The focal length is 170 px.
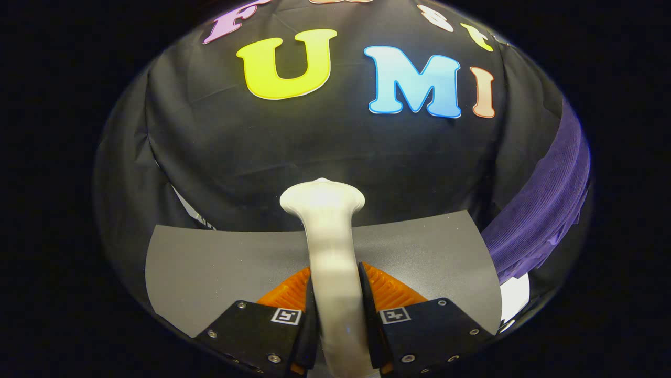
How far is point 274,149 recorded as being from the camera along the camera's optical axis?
0.541 metres

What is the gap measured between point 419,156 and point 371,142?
20.2 centimetres

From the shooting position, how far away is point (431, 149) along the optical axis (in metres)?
0.573

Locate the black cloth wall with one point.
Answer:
[314,147]

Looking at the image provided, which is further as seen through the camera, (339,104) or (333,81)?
(339,104)

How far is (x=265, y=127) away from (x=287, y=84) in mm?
177

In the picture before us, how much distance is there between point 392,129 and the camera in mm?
531

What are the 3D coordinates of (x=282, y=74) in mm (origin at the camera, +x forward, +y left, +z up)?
(372, 175, 420)

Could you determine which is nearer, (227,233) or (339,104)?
(227,233)

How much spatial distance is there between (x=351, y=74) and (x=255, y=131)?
1.228 ft

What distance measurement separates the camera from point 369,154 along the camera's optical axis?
599 mm

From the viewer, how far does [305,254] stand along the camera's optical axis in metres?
0.168

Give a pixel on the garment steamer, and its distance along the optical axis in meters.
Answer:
[330,247], 0.126 meters

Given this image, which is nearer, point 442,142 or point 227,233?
point 227,233

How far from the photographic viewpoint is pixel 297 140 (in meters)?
0.539

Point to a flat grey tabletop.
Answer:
[220, 267]

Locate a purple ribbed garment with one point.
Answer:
(545,210)

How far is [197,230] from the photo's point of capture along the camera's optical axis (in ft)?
0.629

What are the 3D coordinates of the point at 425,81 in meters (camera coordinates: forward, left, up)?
(0.389, -0.281, 0.434)

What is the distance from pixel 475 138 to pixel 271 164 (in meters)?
0.836

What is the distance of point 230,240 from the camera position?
18.1cm
